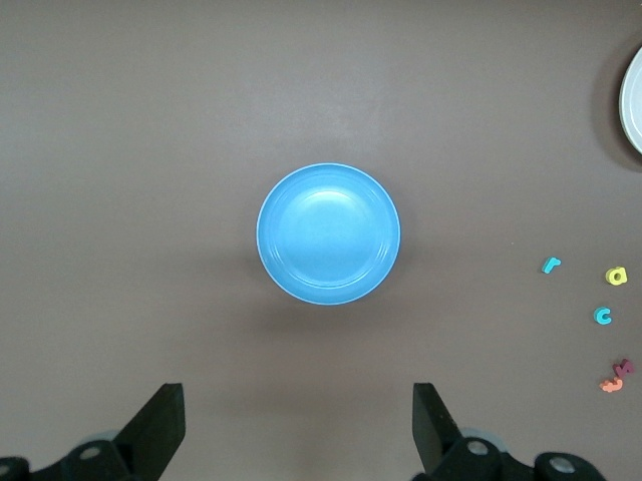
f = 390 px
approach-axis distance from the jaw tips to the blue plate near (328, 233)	15.6 in
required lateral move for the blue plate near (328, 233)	right
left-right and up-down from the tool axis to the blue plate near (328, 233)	right: 0.6 in, up: 1.7 in
